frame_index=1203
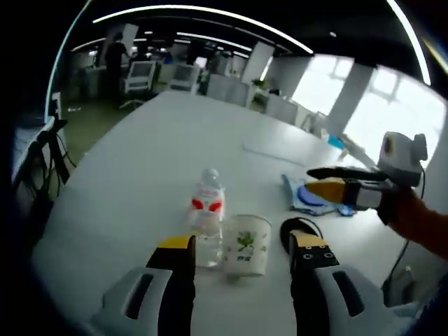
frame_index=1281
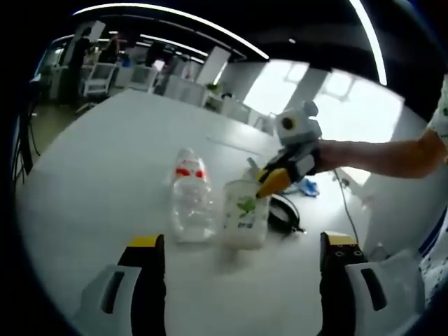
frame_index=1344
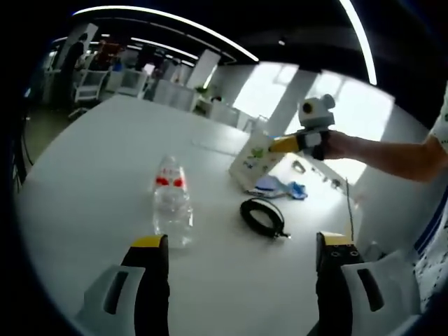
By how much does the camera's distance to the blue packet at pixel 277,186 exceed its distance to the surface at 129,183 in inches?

11.8 inches

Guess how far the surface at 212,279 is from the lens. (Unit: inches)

6.0 inches

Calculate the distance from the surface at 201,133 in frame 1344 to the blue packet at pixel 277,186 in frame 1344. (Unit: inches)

15.7 inches

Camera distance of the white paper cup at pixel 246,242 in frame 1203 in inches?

6.9 inches

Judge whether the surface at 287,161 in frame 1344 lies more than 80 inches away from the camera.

nope

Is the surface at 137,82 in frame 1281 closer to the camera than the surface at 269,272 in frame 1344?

nope

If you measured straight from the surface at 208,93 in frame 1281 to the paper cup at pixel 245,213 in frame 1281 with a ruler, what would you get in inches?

147.7 inches

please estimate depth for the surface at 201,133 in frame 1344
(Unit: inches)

25.2 inches

